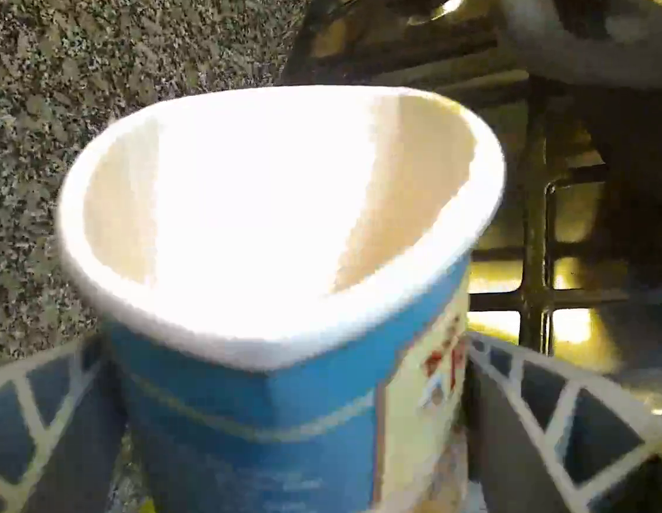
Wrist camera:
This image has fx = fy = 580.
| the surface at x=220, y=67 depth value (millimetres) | 542 |
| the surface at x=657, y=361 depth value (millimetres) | 267 |
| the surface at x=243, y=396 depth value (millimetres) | 75 |
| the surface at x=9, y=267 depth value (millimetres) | 355 |
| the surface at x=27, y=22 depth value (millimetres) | 367 |
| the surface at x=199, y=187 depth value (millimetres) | 131 |
